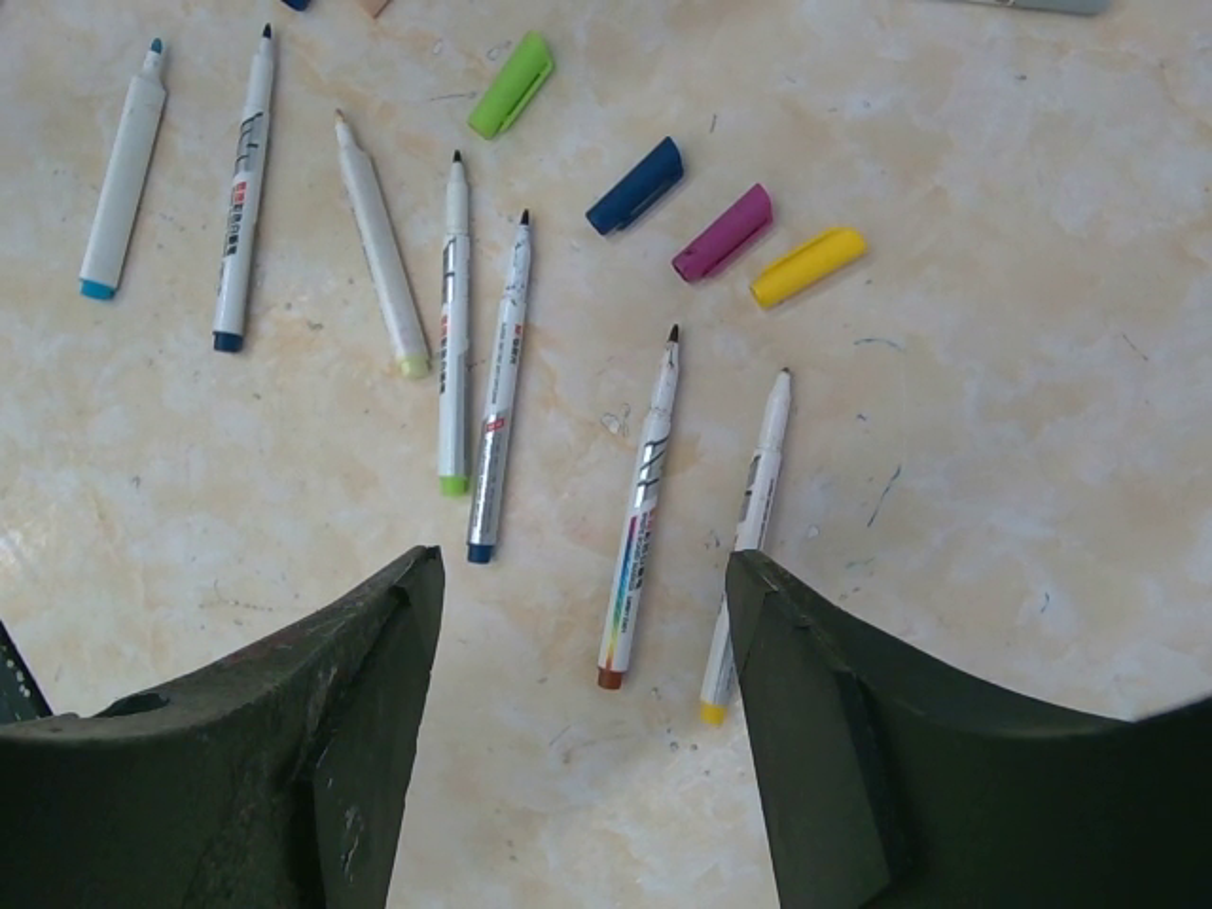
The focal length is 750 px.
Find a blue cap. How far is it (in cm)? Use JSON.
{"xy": [658, 171], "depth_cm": 27.2}
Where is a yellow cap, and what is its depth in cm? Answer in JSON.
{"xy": [826, 254], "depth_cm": 26.2}
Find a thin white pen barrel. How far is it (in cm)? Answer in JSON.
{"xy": [144, 95], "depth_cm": 30.4}
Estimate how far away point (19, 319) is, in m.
0.317
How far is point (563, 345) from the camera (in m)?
0.284
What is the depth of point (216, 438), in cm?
30.3
